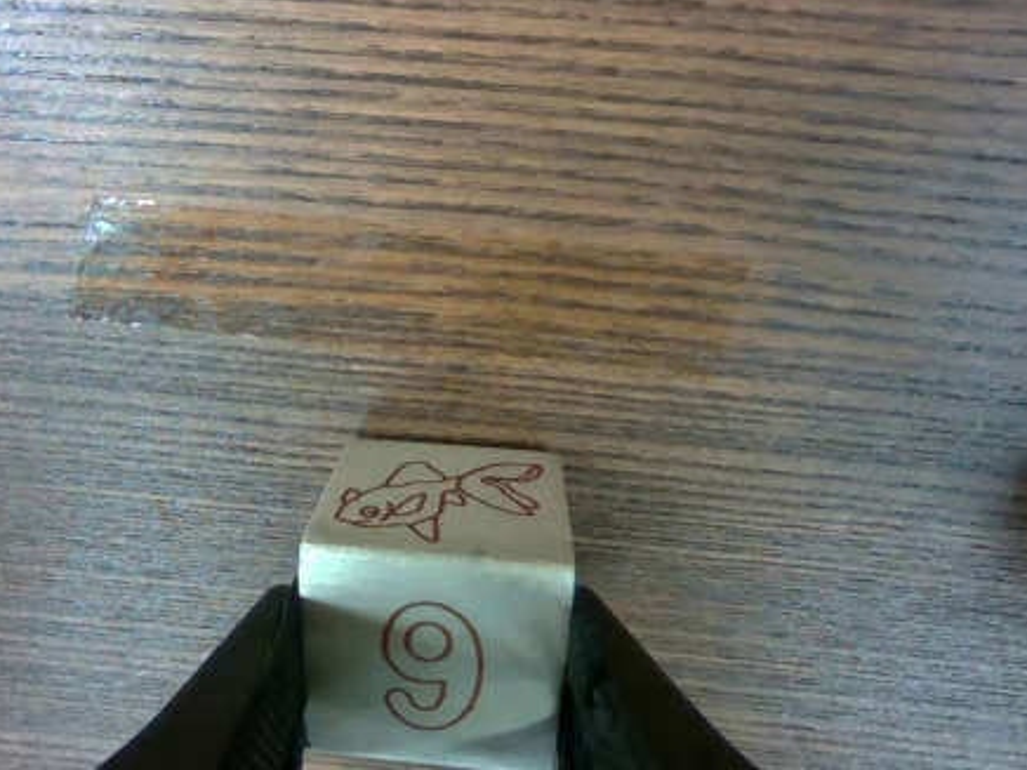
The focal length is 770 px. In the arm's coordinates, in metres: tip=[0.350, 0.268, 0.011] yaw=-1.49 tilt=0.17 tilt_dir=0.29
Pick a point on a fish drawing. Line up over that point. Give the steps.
Fish drawing: at (408, 502)
Going straight down, the gripper lands at: (434, 624)
Offset right in the picture ~ -0.003 m
Offset up in the picture ~ 0.015 m
Picture right, in the arm's axes = (cos(yaw), sin(yaw)) = (cos(-1.49), sin(-1.49)) = (0.081, -0.997)
Picture up, in the arm's axes = (-sin(yaw), cos(yaw)) = (0.997, 0.081)
Move = offset right * picture right + offset up * picture up = -0.003 * (0.081, -0.997) + 0.015 * (0.997, 0.081) = (0.015, 0.004) m
Goal = tip + move = (0.350, 0.268) + (0.015, 0.004) = (0.365, 0.272) m
Length of the move = sqrt(0.015**2 + 0.004**2) = 0.016 m
Already lined up (within 0.02 m)? 0.016 < 0.02, so yes
